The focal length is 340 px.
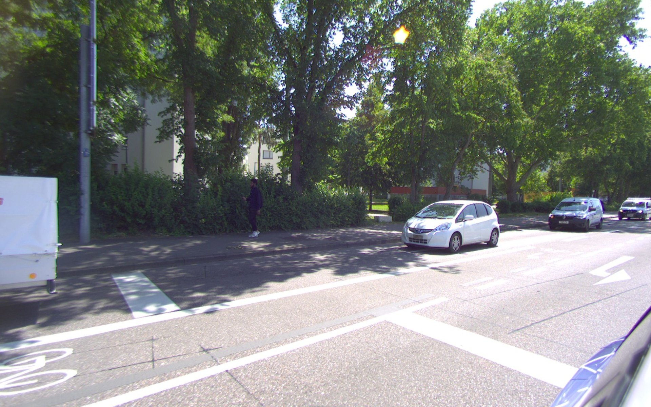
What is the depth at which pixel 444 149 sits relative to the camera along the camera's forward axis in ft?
72.7

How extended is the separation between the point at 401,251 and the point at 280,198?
529 cm

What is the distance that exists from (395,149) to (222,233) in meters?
13.7

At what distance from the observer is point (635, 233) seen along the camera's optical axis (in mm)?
15642

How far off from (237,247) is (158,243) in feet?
7.02

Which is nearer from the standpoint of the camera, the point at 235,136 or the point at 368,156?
the point at 368,156

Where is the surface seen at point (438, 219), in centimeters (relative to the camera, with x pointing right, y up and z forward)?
(350, -58, 1003)

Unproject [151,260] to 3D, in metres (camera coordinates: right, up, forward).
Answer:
(-3.62, -1.26, 7.18)

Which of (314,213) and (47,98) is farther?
(314,213)

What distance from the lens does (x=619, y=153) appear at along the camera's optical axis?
136ft

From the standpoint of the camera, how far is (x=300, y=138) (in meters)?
14.8

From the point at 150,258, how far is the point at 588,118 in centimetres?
3473

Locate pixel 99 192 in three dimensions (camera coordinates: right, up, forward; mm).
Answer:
(-6287, 193, 9525)

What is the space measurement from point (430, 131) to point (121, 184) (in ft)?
55.0

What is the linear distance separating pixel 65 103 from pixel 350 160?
81.0 feet

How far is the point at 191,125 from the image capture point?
12221 mm

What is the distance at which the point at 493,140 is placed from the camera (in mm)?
23601

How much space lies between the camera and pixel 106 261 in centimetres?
691

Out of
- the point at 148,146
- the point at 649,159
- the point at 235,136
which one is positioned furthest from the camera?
the point at 649,159

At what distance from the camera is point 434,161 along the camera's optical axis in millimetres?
19642

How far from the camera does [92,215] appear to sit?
9.40 metres

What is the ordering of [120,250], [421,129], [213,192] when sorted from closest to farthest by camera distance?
[120,250] < [213,192] < [421,129]

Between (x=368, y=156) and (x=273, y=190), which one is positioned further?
(x=368, y=156)
